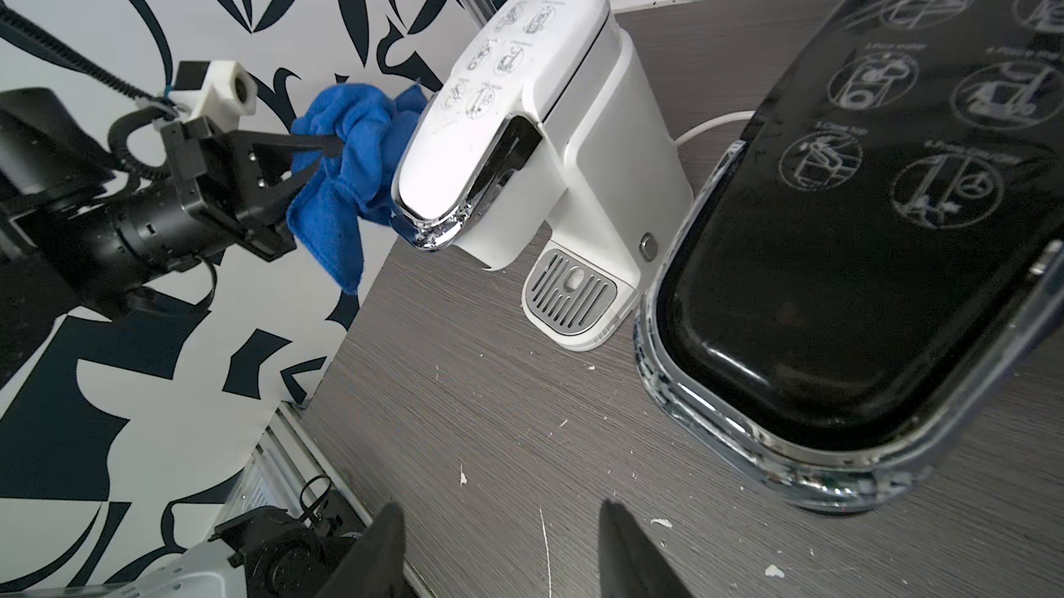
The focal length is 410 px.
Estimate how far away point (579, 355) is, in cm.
42.6
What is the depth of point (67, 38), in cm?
42.9
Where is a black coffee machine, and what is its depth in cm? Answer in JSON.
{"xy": [896, 238], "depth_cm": 11.9}
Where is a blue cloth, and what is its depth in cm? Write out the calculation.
Pixel: (352, 110)
Opposite edges: (315, 256), (368, 85)
Span in the image = √((368 − 315)² + (256 − 85)²) = 179 px
True span ≈ 12.7 cm
Depth = focal length × true span ÷ span in the image = 410 × 12.7 ÷ 179 = 29.1 cm
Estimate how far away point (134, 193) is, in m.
0.29
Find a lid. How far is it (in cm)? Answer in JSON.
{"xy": [515, 66], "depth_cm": 26.1}
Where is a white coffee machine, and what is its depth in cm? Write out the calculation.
Pixel: (540, 140)
Opposite edges: (489, 268), (635, 53)
Span in the image = √((635 − 489)² + (268 − 53)²) = 260 px
True span ≈ 17.1 cm
Depth = focal length × true span ÷ span in the image = 410 × 17.1 ÷ 260 = 27.0 cm
